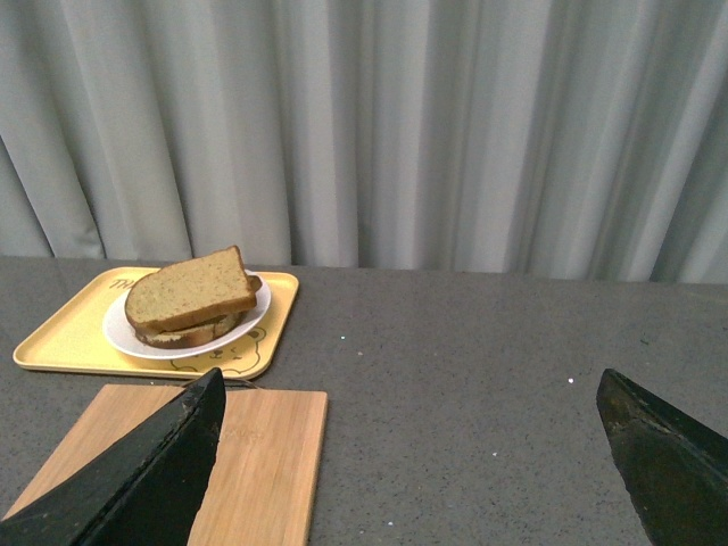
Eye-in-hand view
Measured from the camera, the surface at (237, 253) is 551 mm away.
The distance from the camera to the surface at (671, 134) comes out to 606 mm.
Along the camera's viewing axis, the surface at (666, 428) is 79 mm out.
The surface at (36, 314) is at a depth of 624 mm.
The 3D distance between the surface at (671, 134) and the surface at (234, 143) comes to 595 mm.
The distance from the camera to the surface at (495, 124) is 623 mm.
